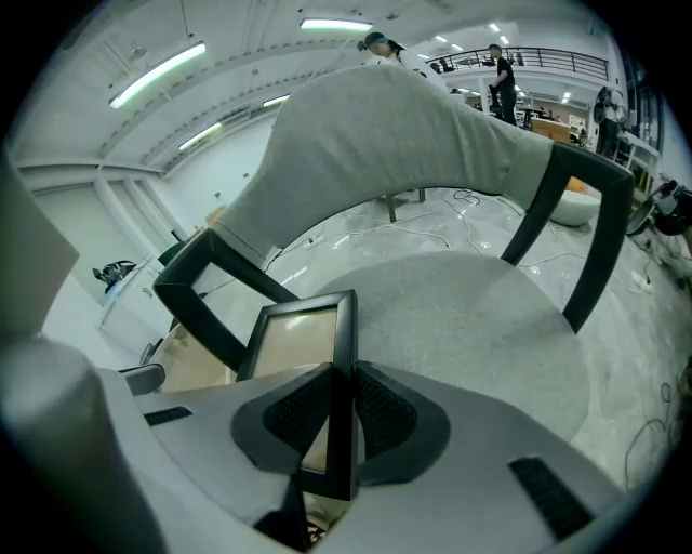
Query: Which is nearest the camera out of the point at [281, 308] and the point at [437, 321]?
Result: The point at [281, 308].
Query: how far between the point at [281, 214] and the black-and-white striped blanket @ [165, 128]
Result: I can't answer that: there isn't a black-and-white striped blanket in the photo.
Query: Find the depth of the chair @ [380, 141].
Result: Approximately 233 mm.
